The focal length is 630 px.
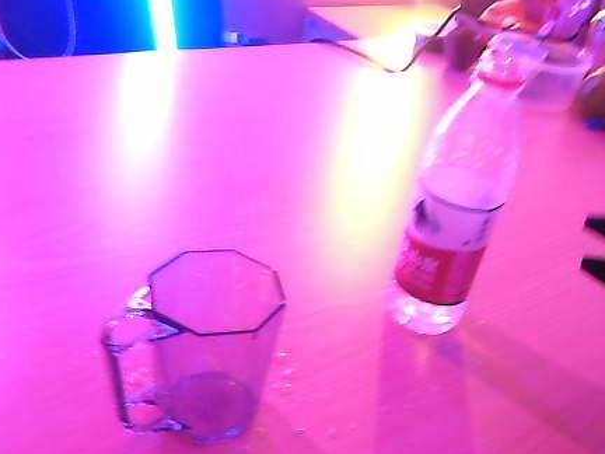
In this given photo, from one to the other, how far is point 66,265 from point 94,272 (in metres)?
0.024

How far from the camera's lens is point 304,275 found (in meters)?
0.570

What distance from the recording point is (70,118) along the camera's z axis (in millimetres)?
756

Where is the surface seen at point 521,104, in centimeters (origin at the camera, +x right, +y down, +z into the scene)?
(35.1, -19.6, 102.0)

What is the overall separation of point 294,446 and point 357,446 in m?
0.043

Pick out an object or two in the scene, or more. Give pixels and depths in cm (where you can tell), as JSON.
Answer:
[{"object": "pink table", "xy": [35, 202], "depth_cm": 60.6}, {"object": "clear mug", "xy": [203, 344]}, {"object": "mineral water bottle", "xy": [455, 208]}]

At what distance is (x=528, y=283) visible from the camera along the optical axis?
60.6 cm

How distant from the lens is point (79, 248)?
0.558 m

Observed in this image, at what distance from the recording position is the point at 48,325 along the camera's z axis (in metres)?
0.477

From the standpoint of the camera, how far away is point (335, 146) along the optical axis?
2.622ft

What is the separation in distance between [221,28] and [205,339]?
4.180ft

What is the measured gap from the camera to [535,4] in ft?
4.210

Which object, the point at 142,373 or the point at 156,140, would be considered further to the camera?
the point at 156,140

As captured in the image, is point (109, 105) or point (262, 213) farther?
point (109, 105)

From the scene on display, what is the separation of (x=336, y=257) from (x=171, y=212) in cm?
16.7

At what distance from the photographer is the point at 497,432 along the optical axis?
444 mm

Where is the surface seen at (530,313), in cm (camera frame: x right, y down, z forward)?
(20.6, 7.8, 56.7)
